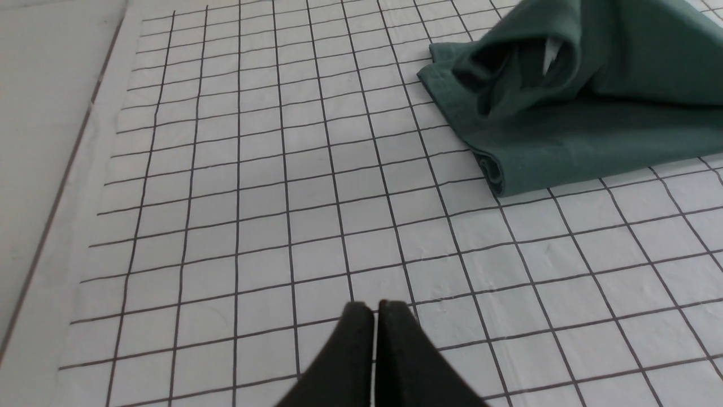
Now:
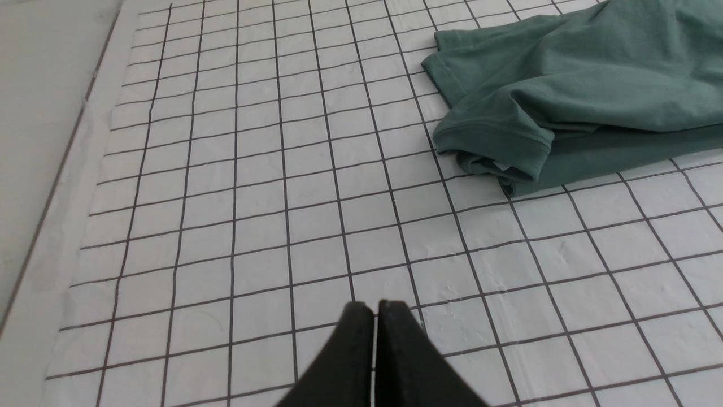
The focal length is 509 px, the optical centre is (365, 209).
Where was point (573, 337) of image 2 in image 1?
[557, 333]
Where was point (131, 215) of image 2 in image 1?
[138, 215]
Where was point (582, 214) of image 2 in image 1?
[567, 219]
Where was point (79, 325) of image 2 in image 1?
[89, 319]
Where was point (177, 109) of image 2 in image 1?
[182, 114]
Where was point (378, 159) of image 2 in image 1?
[375, 165]
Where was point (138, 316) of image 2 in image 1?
[146, 310]
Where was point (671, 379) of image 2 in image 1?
[648, 372]
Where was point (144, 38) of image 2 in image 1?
[149, 44]
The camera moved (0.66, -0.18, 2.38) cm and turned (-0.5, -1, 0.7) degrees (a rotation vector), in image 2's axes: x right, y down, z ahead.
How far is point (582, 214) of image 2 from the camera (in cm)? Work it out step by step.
Same point in image 1: (567, 219)
Lens distortion: small
Without the rotation = (567, 219) rotated by (0.5, 1, -0.7) degrees = (577, 212)
Shift in x = 577 - 582 = -5 px, too small to triangulate
Depth: about 41.4 cm
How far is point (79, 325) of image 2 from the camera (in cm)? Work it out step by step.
Same point in image 1: (89, 319)
Lens distortion: small
Without the rotation = (89, 319) rotated by (0.5, 1, -0.7) degrees = (102, 317)
Shift in x = 102 - 79 = 23 px
Pixels from centre = 102 - 365 = -263 px
Depth = (focal length * move right - pixels from centre * move ahead) / shift = (509 * 0.66 - (-263) * 2.38) / 23 = (335.94 - (-625.94)) / 23 = 961.88 / 23 = 41.8 cm
